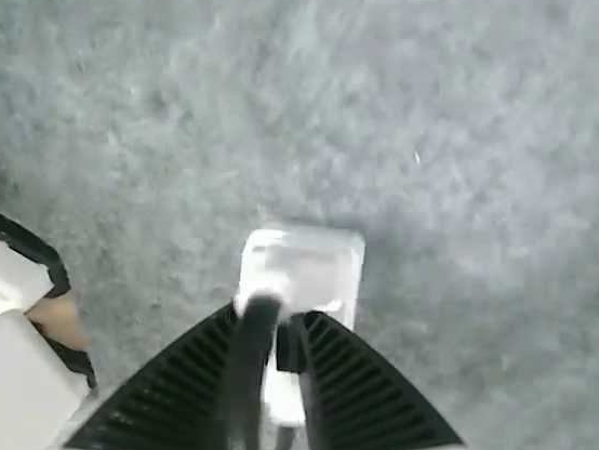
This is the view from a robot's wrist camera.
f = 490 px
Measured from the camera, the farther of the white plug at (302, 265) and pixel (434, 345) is pixel (434, 345).
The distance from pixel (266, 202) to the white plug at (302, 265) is 2 cm.
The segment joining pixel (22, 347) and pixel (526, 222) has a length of 16 cm.
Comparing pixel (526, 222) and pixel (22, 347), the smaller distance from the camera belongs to pixel (526, 222).
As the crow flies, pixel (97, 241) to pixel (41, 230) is 2 cm.
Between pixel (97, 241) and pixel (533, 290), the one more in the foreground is pixel (533, 290).
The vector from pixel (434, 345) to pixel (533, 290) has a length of 4 cm.
